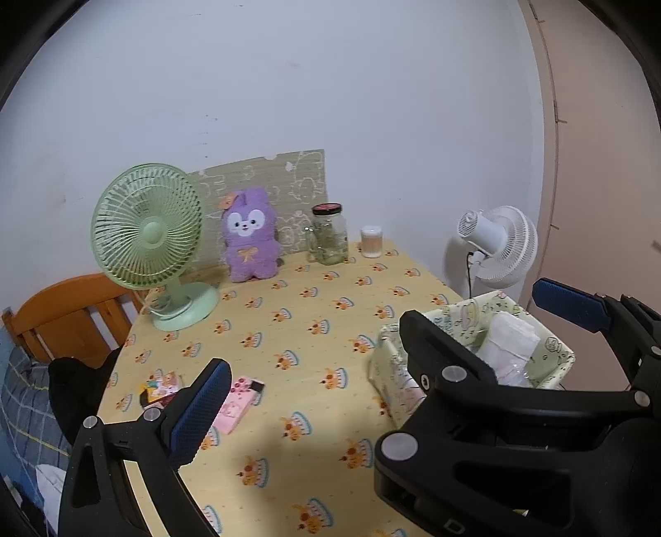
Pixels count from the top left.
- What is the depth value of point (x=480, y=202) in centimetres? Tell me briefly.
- 83 centimetres, roughly.
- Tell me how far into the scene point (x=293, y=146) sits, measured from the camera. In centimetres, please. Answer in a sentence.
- Point (x=293, y=146) sits about 58 centimetres away.
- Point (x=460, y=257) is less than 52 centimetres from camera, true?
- no
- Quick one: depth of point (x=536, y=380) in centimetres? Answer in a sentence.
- Its depth is about 24 centimetres.
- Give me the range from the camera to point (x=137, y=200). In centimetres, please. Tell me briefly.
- Roughly 30 centimetres from the viewpoint.
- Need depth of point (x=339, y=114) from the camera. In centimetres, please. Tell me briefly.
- Depth: 57 centimetres.
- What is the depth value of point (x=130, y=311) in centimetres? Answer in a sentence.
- I'd say 62 centimetres.
